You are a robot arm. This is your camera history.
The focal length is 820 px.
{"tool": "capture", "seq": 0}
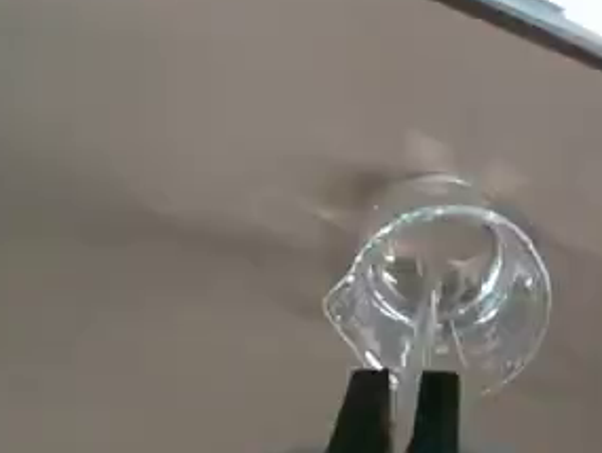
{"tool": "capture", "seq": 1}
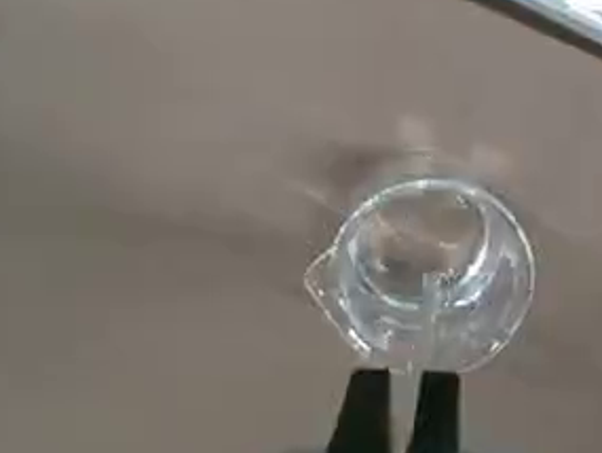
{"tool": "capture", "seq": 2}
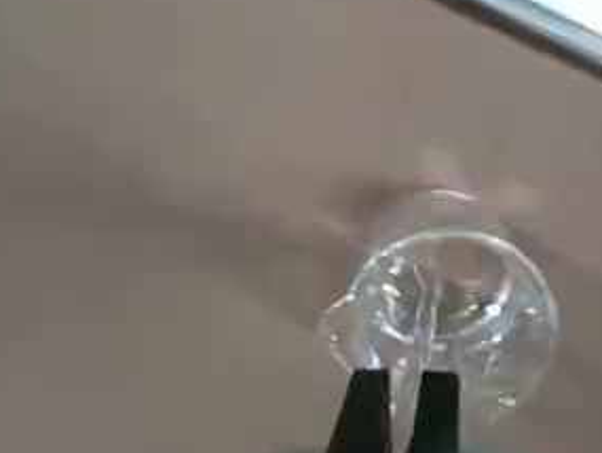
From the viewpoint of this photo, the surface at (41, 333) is 32cm away.
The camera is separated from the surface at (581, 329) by 29cm.
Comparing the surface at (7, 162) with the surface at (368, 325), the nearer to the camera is the surface at (368, 325).
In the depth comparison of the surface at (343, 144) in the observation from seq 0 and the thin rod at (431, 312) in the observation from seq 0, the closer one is the thin rod at (431, 312) in the observation from seq 0.
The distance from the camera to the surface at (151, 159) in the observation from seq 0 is 30cm.
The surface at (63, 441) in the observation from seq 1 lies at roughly 33cm from the camera.
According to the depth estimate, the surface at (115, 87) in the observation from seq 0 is 30cm from the camera.
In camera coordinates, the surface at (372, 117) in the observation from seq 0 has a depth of 29cm.
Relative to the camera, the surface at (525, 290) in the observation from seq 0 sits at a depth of 26cm.
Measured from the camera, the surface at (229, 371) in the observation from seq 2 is 31cm away.
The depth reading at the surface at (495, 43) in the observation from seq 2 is 27cm.
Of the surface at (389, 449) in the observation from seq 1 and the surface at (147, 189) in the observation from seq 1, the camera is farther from the surface at (147, 189) in the observation from seq 1.
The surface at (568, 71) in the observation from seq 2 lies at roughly 27cm from the camera.
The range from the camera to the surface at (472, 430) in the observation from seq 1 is 32cm.
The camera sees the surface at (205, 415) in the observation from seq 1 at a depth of 32cm.
